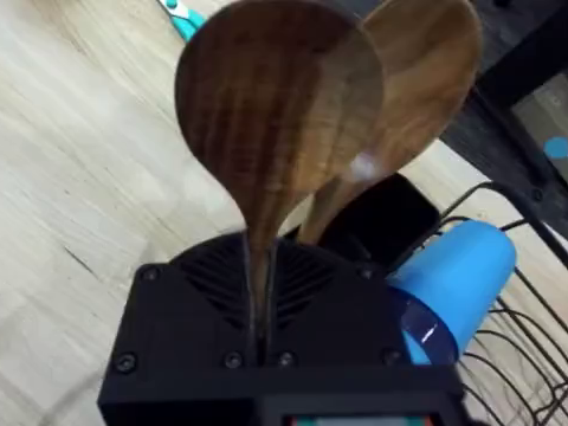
Between point (0, 79) and the black utensil cup located at (381, 219), how far is it (cm)? Answer: 34 centimeters
Give the depth of the black utensil cup located at (381, 219) relative to the camera. Give it in cm. Answer: 32 centimeters
Work out whether point (150, 85) or point (95, 410) is the more distant one. Answer: point (150, 85)
Tell me how far it is between point (444, 185) and point (173, 113). Give it in cm. Answer: 27 centimeters
Quick one: depth of point (131, 259) (cm)? Answer: 34 centimeters
